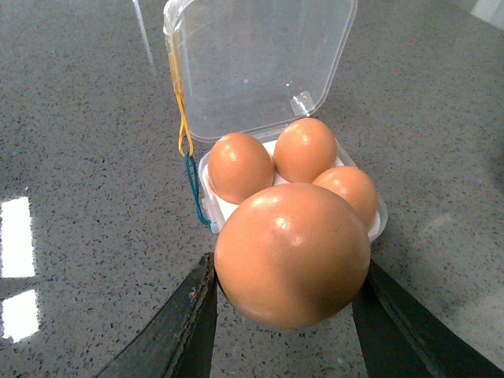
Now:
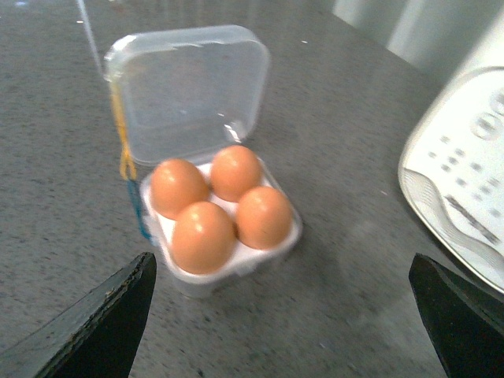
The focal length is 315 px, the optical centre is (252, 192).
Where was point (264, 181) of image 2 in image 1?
[340, 161]
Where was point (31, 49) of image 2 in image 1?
[87, 28]
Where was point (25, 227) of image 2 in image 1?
[78, 207]
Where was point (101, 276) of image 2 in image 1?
[154, 264]
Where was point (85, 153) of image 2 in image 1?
[138, 131]
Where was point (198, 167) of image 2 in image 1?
[263, 144]
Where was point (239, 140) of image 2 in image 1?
[308, 114]
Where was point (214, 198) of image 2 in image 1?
[281, 180]
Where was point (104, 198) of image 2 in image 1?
[157, 179]
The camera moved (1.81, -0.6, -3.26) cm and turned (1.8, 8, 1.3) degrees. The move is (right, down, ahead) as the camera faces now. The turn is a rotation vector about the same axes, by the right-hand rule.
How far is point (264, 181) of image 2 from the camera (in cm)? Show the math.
In image 1: (340, 161)
Lens distortion: small
Corrected for the turn = (340, 161) rotated by (-1.8, -8, -1.3) degrees = (293, 170)
Shift in x = 293 - 264 = 29 px
Pixels from centre = 293 - 252 = 41 px
Depth = (focal length × move right - pixels from centre × move ahead) / shift = (315 × 1.81 - 41 × (-3.26)) / 29 = (570.15 - (-133.66)) / 29 = 703.81 / 29 = 24.3 cm
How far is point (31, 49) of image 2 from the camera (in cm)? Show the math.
In image 1: (87, 28)
Lens distortion: small
Corrected for the turn = (87, 28) rotated by (-1.8, -8, -1.3) degrees = (26, 31)
Shift in y = 31 - 49 = -18 px
Pixels from centre = 31 - 192 = -161 px
Depth = (focal length × move down - pixels from centre × move ahead) / shift = (315 × (-0.6) - (-161) × (-3.26)) / (-18) = (-189 - 524.86) / (-18) = -713.86 / (-18) = 39.7 cm
